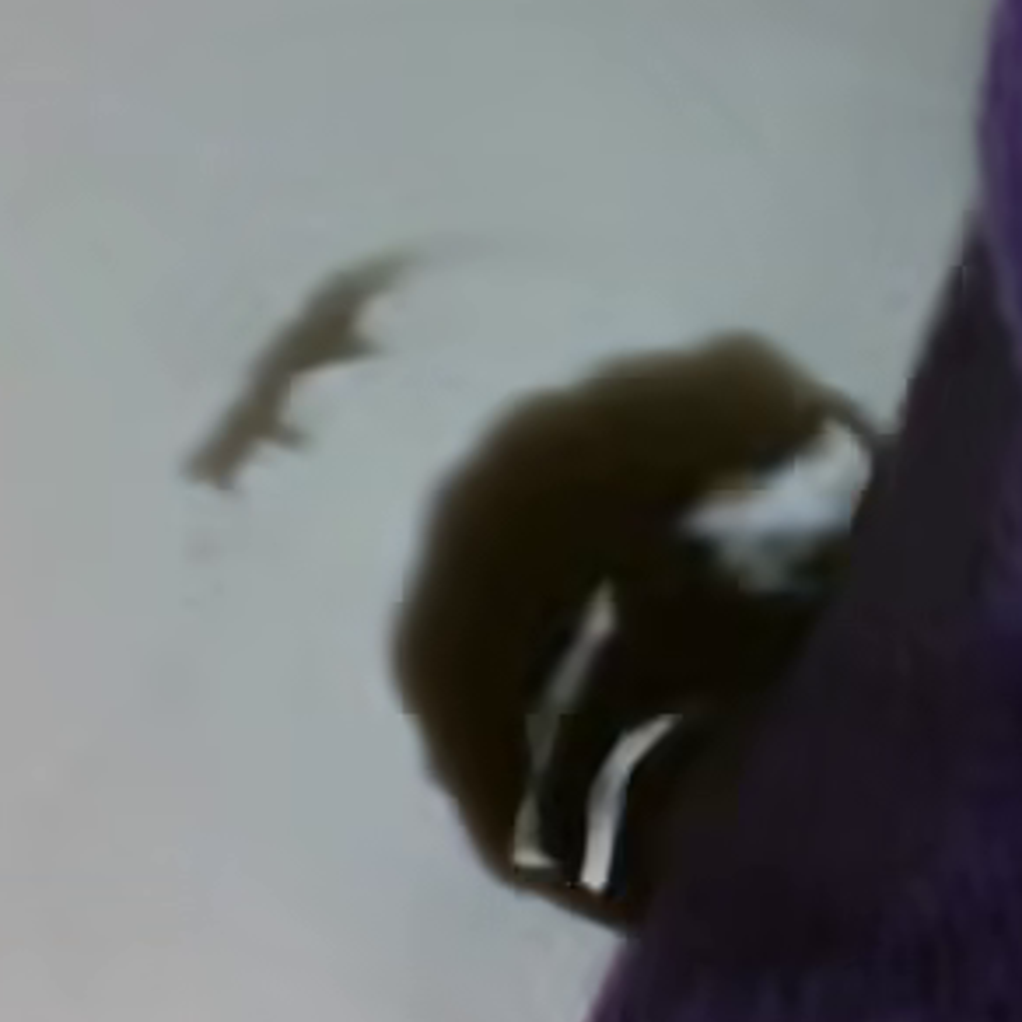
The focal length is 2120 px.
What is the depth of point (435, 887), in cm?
15.7
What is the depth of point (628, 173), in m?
0.152
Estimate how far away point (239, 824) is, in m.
0.160
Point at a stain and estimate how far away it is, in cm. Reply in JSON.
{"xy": [327, 337], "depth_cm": 15.6}
